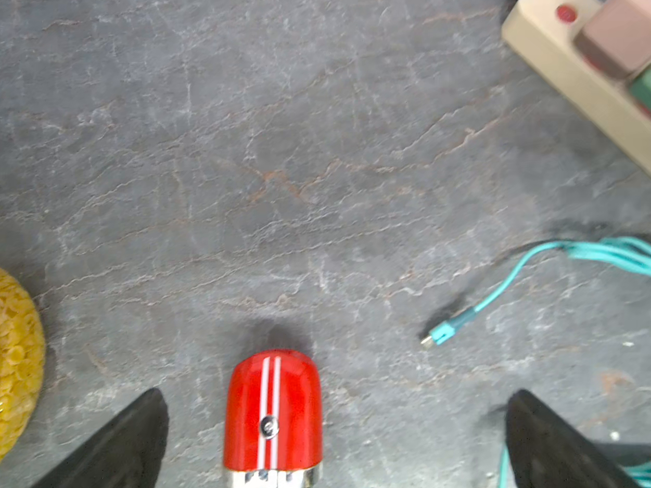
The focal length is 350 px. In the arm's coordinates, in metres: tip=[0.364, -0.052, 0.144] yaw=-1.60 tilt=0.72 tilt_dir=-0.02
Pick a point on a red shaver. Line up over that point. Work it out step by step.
Red shaver: at (272, 427)
Where the gripper would land: (339, 340)
Offset right in the image ~ -0.037 m
Offset up in the image ~ -0.039 m
Image right, in the arm's axes = (cos(yaw), sin(yaw)) = (cos(-1.60), sin(-1.60)) = (-0.029, -1.000)
Image up, in the arm's axes = (-sin(yaw), cos(yaw)) = (1.000, -0.029)
Move = offset right * image right + offset up * image up = -0.037 * (-0.029, -1.000) + (-0.039) * (1.000, -0.029) = (-0.038, 0.038) m
Goal = tip + move = (0.364, -0.052) + (-0.038, 0.038) = (0.326, -0.014) m
Distance to move = sqrt((-0.038)**2 + 0.038**2) = 0.054 m
Lined up already (within 0.02 m)? 0.054 >= 0.02, so no
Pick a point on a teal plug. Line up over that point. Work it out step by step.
Teal plug: at (438, 337)
Where the gripper would land: (339, 340)
Offset right in the image ~ 0.063 m
Offset up in the image ~ 0.002 m
Image right, in the arm's axes = (cos(yaw), sin(yaw)) = (cos(-1.60), sin(-1.60)) = (-0.029, -1.000)
Image up, in the arm's axes = (-sin(yaw), cos(yaw)) = (1.000, -0.029)
Move = offset right * image right + offset up * image up = 0.063 * (-0.029, -1.000) + 0.002 * (1.000, -0.029) = (0.000, -0.063) m
Goal = tip + move = (0.364, -0.052) + (0.000, -0.063) = (0.364, -0.115) m
Distance to move = sqrt(0.000**2 + (-0.063)**2) = 0.063 m
Lined up already (within 0.02 m)? 0.063 >= 0.02, so no
